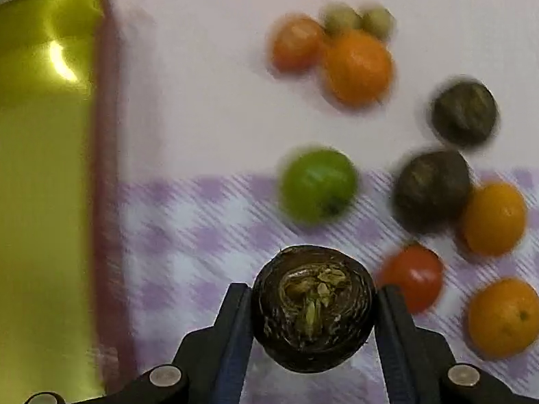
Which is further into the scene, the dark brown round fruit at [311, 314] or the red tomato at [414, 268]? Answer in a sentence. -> The more distant is the red tomato.
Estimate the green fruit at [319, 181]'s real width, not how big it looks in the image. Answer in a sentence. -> It measures about 34 mm.
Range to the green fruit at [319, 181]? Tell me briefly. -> About 183 mm.
